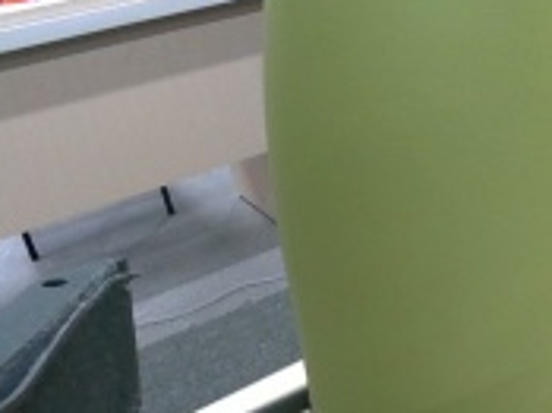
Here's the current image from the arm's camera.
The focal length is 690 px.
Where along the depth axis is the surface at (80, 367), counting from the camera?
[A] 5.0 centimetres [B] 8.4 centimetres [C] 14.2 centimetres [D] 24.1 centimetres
[B]
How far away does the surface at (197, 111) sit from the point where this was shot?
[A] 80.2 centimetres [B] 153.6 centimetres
[B]
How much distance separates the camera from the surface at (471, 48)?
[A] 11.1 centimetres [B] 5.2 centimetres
[A]
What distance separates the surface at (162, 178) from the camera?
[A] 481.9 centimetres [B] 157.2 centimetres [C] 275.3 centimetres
[B]
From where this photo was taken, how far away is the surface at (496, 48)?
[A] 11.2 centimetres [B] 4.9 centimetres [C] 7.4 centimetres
[A]
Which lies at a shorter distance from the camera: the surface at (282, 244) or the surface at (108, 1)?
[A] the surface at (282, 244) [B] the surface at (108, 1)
[A]
